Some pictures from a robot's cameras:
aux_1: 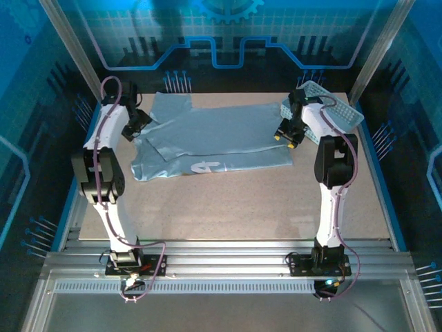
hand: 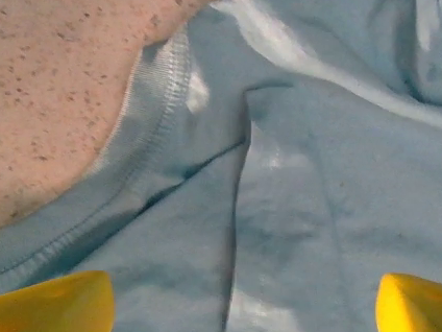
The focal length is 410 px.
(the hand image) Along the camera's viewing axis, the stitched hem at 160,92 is 8.1 inches out.
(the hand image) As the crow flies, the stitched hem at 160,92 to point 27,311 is 5.7 inches.
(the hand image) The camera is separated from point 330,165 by 8.8 inches.
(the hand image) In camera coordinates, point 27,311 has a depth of 2.9 inches.
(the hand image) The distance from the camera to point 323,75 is 8.5 inches.
